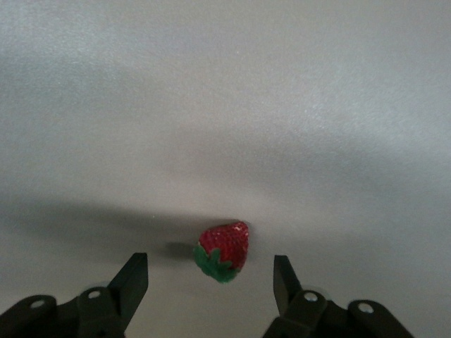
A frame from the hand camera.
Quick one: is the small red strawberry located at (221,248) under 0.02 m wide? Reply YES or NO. NO
